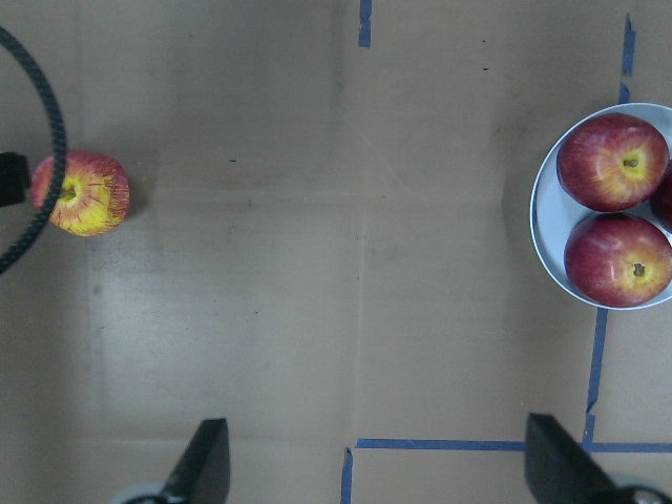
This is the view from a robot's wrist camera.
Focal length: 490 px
(1) Coming at the apple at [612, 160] from the side nearest the gripper: is that from the right or left in the image?
Solution: left
(2) With the camera turning leftward, would whatever is at the centre of the current view leave the shot later or earlier than the plate at [557, 212]?
Solution: later
(3) Which direction in the picture, right or left, would the apple travel if it were pushed directly away from the gripper?
Solution: right
